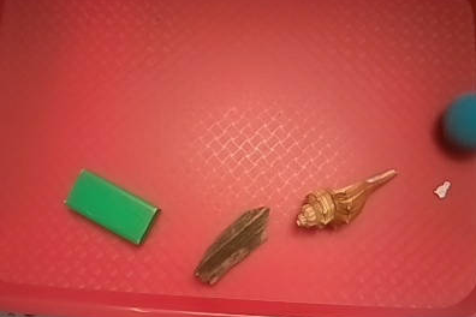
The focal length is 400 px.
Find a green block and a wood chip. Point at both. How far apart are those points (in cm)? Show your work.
Green block: pixel (111, 207), depth ≈ 27.0 cm
Wood chip: pixel (232, 244), depth ≈ 26.5 cm
Offset in the image plane ≈ 8.6 cm
Depth offset = 27.0 - 26.5 = 0.5 cm
Distance = √(offset in the image plane² + depth offset²) = √(8.6² + 0.5²) = 8.6 cm
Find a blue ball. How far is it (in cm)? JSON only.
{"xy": [471, 119], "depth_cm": 26.3}
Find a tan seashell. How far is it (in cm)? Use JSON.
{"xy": [339, 203], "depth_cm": 26.7}
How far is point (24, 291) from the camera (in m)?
0.270
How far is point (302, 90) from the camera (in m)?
0.289
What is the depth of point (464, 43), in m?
0.292
